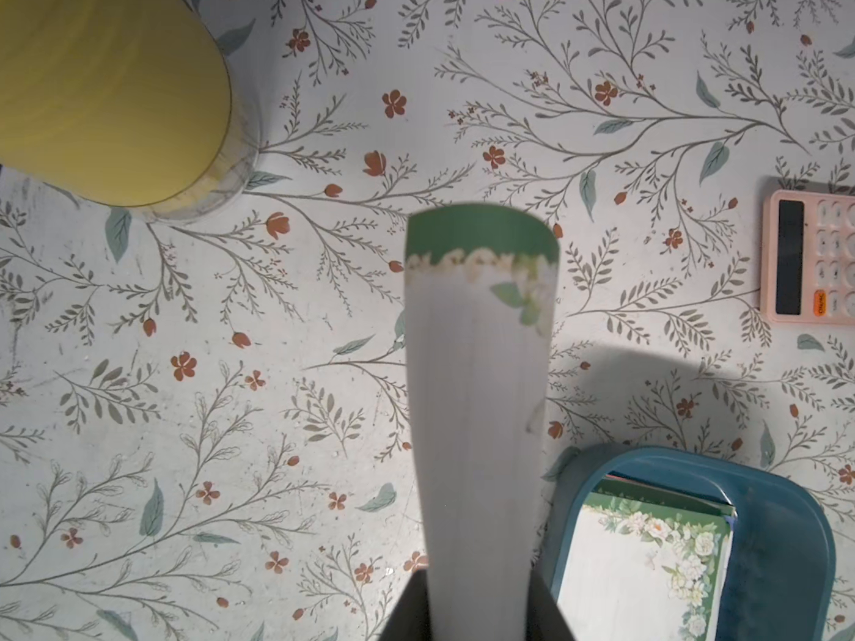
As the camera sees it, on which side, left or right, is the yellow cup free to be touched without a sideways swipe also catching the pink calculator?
Left.

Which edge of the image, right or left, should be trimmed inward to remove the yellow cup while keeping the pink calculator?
Left.

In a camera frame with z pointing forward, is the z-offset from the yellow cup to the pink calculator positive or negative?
Positive.

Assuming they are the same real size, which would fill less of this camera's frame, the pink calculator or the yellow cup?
The pink calculator.

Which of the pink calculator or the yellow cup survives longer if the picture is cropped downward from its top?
The pink calculator.

